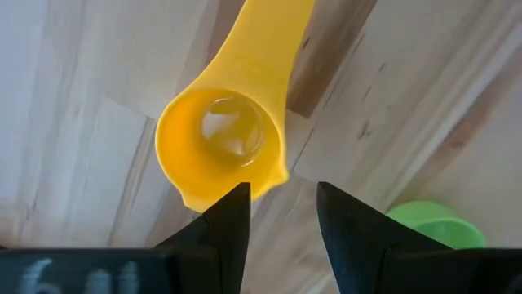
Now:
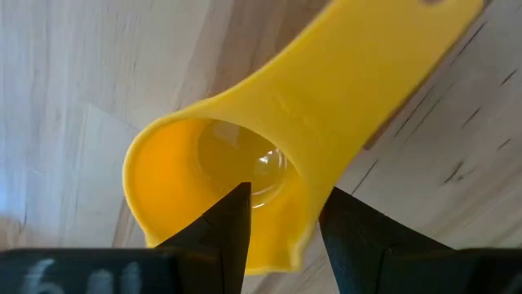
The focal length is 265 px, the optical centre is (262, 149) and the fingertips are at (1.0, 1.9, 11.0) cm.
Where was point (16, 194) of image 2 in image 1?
[29, 184]
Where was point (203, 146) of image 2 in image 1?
[205, 121]
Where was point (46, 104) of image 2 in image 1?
[68, 103]
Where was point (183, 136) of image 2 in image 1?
[193, 110]
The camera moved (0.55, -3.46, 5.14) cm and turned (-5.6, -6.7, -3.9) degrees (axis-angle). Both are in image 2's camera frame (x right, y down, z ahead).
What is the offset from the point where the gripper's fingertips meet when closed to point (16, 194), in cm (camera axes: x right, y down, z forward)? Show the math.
Same point in image 1: (29, 184)
Lens distortion: small
Corrected for the turn = (29, 184) rotated by (5.6, 6.7, 3.9) degrees = (79, 143)
Shift in x = 79 - 16 = 63 px
Pixels from centre = 79 - 262 = -183 px
Depth = (focal length · move right - pixels from centre · move ahead) / shift = (265 · 0.55 - (-183) · 5.14) / 63 = (145.75 - (-940.62)) / 63 = 1086.37 / 63 = 17.2 cm
Right of the camera ≈ -16.2 cm
Down from the camera ≈ 3.0 cm
Offset = (right, down, depth) - fingertips = (-16.2, 3.0, 17.2) - (1.0, 1.9, 11.0) = (-17.2, 1.1, 6.2) cm
Is that point where the fingertips would close? no
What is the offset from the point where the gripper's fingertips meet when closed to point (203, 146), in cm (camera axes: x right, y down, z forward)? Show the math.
Same point in image 1: (205, 121)
Lens distortion: small
Corrected for the turn = (205, 121) rotated by (5.6, 6.7, 3.9) degrees = (239, 92)
Shift in y = 92 - 146 = -54 px
Pixels from centre = 92 - 149 = -57 px
Depth = (focal length · move down - pixels from centre · move ahead) / shift = (265 · (-3.46) - (-57) · 5.14) / (-54) = (-916.9 - (-292.98)) / (-54) = -623.92 / (-54) = 11.6 cm
Right of the camera = (x - centre x) · depth / focal length = (203 - 262) · 11.6 / 265 = -2.6 cm
Down from the camera = (y - centre y) · depth / focal length = (146 - 149) · 11.6 / 265 = -0.1 cm
Offset = (right, down, depth) - fingertips = (-2.6, -0.1, 11.6) - (1.0, 1.9, 11.0) = (-3.6, -2.0, 0.6) cm
Is that point where the fingertips would close? maybe
